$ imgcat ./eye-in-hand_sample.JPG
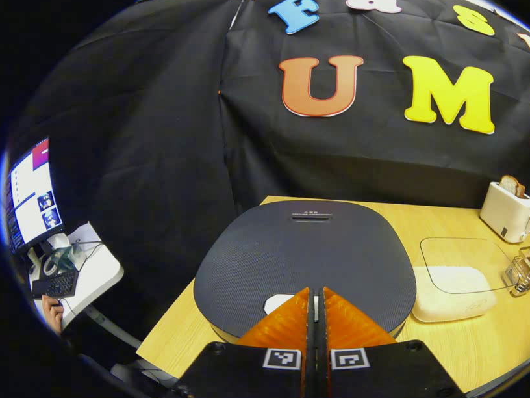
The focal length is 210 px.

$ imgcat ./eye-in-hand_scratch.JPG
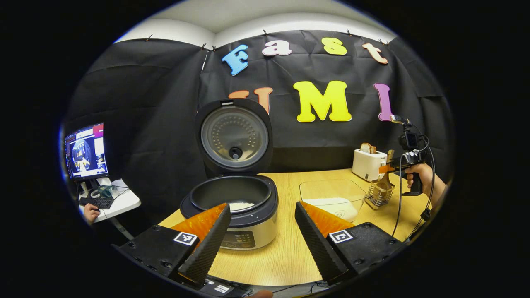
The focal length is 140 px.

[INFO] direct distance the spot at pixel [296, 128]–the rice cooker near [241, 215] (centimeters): 63.3
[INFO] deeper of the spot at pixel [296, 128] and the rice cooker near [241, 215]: spot at pixel [296, 128]
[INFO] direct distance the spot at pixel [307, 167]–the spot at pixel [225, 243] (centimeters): 68.6
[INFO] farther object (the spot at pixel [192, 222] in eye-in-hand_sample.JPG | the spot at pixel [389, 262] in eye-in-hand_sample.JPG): spot at pixel [192, 222] in eye-in-hand_sample.JPG
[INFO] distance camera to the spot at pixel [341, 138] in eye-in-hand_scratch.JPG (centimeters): 65.8
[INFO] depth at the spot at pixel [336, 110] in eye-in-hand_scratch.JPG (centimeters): 63.3
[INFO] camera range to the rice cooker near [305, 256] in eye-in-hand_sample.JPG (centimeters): 17.1
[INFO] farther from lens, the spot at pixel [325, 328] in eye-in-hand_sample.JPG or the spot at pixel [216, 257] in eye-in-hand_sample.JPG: spot at pixel [216, 257] in eye-in-hand_sample.JPG
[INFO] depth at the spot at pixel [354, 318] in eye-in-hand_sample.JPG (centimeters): 8.4
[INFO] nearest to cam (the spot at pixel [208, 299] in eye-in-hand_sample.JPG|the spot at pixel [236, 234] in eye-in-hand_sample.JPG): spot at pixel [208, 299] in eye-in-hand_sample.JPG
